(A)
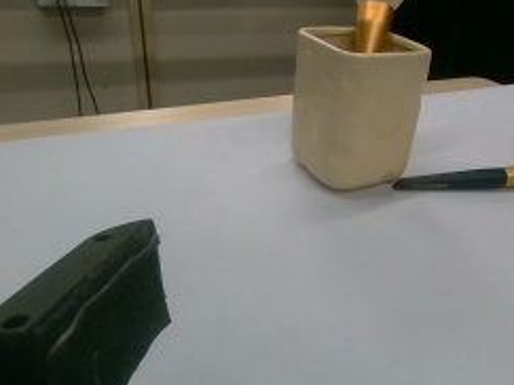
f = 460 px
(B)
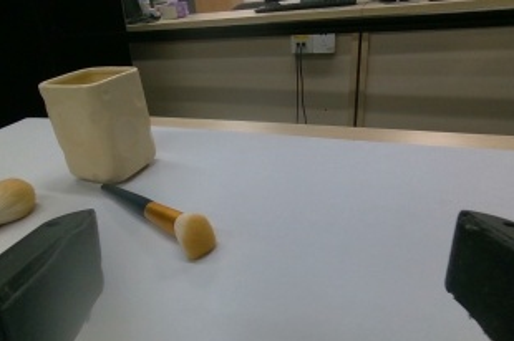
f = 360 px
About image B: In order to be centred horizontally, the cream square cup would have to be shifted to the right.
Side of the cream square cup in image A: right.
